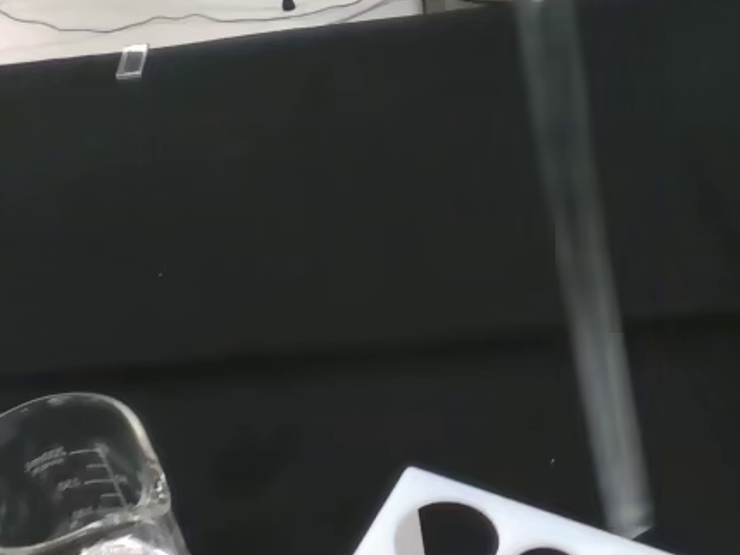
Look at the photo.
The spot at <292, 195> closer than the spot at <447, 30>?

Yes

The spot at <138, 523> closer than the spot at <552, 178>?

Yes

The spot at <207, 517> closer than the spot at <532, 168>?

Yes

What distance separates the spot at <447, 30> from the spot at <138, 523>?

48.9 cm

